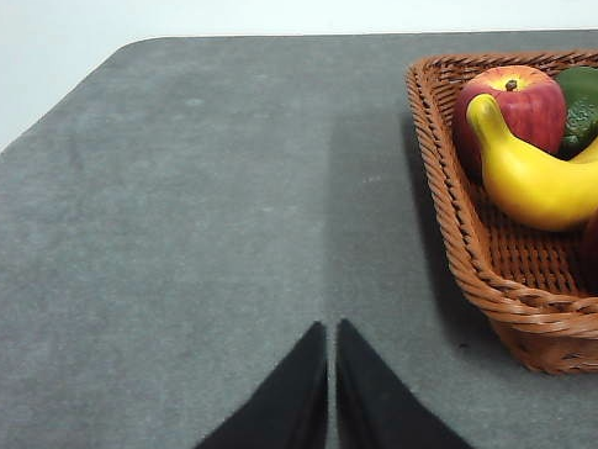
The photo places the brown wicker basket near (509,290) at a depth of 21.0cm.
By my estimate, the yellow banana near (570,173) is 29.0cm from the camera.
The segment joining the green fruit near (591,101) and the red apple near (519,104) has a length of 7.3cm.
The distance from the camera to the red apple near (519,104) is 32.4cm.
